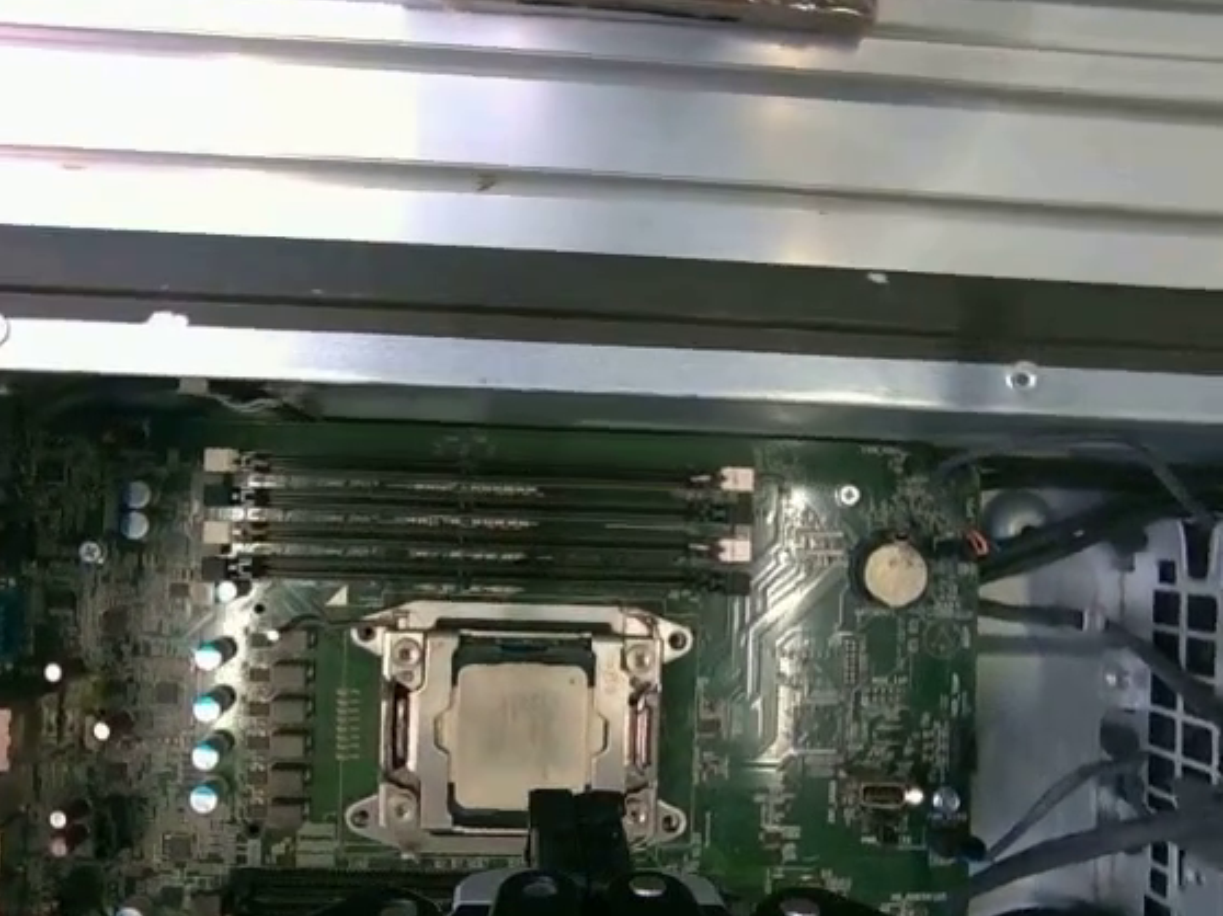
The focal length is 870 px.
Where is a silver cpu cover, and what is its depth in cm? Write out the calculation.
Position in the image: (513, 700)
Endpoints: (382, 726), (656, 733)
Apparent size = sqrt((656 - 382)^2 + (733 - 726)^2) = 274 px
True size ≈ 8.1 cm
Depth = focal length * true size / apparent size = 870 * 8.1 / 274 = 25.7 cm
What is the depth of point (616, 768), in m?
0.257
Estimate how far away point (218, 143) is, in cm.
28.5
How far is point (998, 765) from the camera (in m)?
0.286
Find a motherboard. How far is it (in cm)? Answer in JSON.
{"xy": [275, 667], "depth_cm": 25.3}
